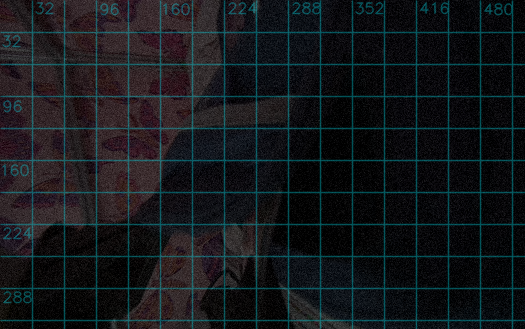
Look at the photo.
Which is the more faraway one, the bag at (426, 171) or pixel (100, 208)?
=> pixel (100, 208)
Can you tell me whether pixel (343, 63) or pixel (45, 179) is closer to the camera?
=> pixel (343, 63)
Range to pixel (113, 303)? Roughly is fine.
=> 0.14 metres
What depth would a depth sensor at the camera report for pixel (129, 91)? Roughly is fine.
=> 0.69 metres
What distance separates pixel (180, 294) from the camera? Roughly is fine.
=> 0.69 metres
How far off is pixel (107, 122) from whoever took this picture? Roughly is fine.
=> 0.65 metres
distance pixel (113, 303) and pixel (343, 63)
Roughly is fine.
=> 0.20 metres
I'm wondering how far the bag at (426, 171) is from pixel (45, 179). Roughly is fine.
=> 0.86 metres
